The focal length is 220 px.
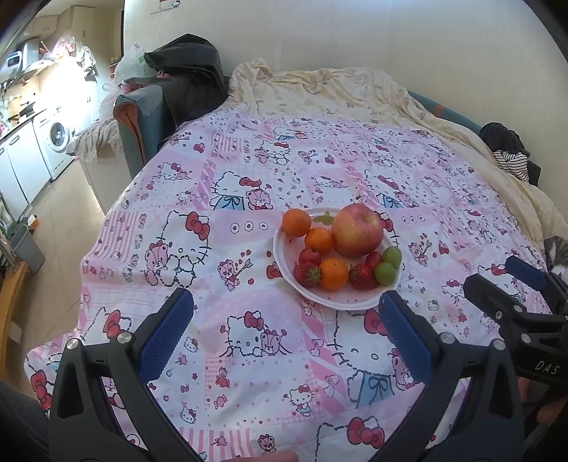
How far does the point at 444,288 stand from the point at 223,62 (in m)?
1.632

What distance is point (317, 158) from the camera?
530 mm

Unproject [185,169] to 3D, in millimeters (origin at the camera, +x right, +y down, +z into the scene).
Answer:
(-205, -121, 404)

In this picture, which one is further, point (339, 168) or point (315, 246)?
point (339, 168)

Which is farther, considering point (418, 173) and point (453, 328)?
point (418, 173)

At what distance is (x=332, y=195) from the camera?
42.2 cm

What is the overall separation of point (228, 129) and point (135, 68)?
72.3cm

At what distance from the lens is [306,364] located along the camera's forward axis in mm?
204

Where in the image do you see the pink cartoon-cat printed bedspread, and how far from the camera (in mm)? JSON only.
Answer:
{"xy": [249, 178], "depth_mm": 443}

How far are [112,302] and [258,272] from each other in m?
0.209

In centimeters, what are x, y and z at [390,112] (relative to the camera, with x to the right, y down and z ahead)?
(62.8, -69.5, 106.9)

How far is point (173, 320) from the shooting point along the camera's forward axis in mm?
84

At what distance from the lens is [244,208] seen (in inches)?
14.04

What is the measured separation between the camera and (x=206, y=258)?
0.296 metres

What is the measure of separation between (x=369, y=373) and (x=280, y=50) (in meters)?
1.693

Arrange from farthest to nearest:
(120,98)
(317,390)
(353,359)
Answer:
(120,98)
(353,359)
(317,390)

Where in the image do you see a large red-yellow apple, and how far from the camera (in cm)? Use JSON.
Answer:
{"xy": [357, 231], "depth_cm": 29.1}

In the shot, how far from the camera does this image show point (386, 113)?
105.5cm

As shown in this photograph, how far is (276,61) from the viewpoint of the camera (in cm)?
120.4
